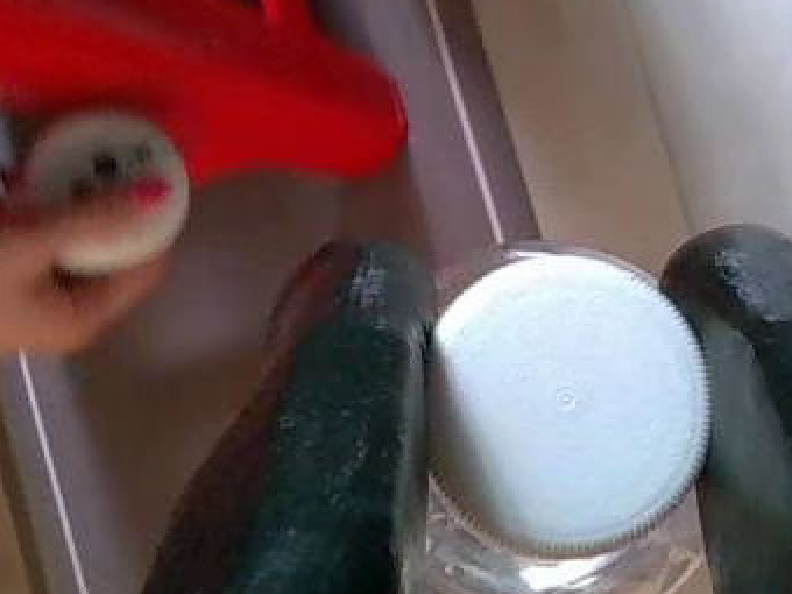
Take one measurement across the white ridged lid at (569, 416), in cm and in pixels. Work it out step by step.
Real span ~ 2.7 cm
Opposite edges: (569, 255), (569, 553)
Span in pixels = 553 - 255 = 298 px
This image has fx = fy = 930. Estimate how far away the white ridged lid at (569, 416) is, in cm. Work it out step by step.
Distance from the camera = focal length * real span / span in pixels = 930 * 2.7 / 298 = 8.4 cm
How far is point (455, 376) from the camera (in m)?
0.08
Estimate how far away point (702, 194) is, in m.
0.63
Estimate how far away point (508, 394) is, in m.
0.08
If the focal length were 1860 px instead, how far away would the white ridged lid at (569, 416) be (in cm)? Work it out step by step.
Distance from the camera = focal length * real span / span in pixels = 1860 * 2.7 / 298 = 16.9 cm
